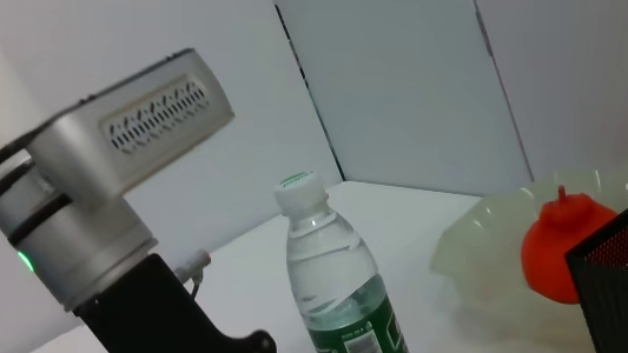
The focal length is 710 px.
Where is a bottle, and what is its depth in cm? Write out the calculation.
Position in the image: (343, 299)
Edge pixels: (299, 313), (383, 281)
Apparent span = sqrt((383 - 299)^2 + (313 - 281)^2) = 90 px
Physical span: about 6.0 cm
Depth = focal length * physical span / apparent span = 710 * 6.0 / 90 = 47.3 cm
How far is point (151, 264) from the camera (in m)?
0.384
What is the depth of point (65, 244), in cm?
36.4
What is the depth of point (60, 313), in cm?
90.2
